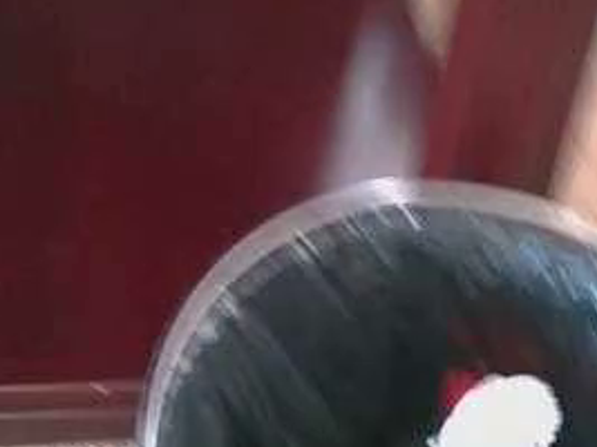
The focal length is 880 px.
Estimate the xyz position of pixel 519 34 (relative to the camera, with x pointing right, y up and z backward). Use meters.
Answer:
(0.099, 0.084, -0.396)

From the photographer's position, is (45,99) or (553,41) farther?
(45,99)

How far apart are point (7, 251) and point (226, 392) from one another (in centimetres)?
25.7

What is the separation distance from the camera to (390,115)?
0.66 metres

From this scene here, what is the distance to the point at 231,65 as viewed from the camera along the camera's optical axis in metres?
0.67

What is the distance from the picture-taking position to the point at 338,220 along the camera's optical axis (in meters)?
0.34

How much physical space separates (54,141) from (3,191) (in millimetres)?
53

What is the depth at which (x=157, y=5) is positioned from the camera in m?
0.70

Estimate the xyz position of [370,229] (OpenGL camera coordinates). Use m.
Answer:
(0.029, -0.003, -0.349)

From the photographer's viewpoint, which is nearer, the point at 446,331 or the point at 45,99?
the point at 446,331

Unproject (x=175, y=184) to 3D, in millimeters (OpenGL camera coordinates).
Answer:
(-82, 26, -589)

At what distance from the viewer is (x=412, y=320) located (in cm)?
39.1

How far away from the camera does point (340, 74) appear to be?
26.75 inches

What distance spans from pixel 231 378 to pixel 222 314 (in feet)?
0.12

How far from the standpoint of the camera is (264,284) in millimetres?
332

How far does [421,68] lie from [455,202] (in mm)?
364

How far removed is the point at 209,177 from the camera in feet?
1.96

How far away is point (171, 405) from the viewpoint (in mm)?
286

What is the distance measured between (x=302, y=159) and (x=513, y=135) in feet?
0.70

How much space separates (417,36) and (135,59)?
229mm

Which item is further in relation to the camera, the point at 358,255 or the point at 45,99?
the point at 45,99
